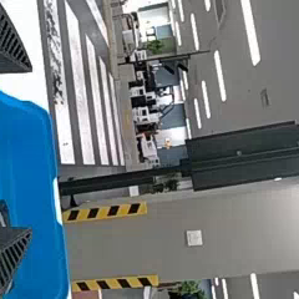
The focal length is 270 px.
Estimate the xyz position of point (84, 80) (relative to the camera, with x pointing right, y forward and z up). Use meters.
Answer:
(-0.956, 3.877, 1.008)

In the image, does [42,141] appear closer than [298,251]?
Yes

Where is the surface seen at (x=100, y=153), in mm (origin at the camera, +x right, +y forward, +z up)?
(-792, 4292, -70)

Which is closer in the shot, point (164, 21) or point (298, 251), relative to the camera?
point (298, 251)

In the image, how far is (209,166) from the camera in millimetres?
1663

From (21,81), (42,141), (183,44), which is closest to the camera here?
(42,141)

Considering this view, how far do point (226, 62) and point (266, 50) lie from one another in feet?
7.463

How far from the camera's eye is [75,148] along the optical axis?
310.8 centimetres

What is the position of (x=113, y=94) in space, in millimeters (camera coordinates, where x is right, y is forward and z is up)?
(-878, 6360, 1313)

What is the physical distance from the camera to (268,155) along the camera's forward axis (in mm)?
1639

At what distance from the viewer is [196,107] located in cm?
883.7

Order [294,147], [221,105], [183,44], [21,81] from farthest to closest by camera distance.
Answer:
[183,44], [221,105], [294,147], [21,81]

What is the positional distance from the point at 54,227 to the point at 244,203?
2.171 metres

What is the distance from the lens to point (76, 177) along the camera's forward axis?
3.067 m

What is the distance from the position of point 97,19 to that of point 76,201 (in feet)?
14.471

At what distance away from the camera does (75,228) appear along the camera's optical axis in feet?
8.007

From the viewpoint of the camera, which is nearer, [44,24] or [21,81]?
[21,81]

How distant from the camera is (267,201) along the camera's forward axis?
92.64 inches

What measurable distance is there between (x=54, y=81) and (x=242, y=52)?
3804 mm

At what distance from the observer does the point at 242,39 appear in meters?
5.053

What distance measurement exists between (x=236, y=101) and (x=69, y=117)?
4101 millimetres

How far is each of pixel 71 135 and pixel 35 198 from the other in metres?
2.695

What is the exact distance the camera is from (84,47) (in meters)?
4.118
